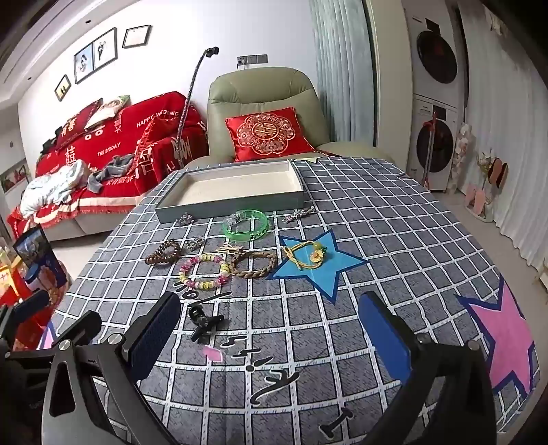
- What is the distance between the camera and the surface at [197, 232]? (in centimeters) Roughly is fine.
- 35 cm
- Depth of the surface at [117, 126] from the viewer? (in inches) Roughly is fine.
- 52 in
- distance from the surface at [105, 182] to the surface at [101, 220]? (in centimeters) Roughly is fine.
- 27 cm
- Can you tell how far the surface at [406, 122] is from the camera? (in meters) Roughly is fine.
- 0.96 m
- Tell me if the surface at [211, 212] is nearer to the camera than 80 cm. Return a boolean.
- True
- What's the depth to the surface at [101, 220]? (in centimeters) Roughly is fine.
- 113 cm
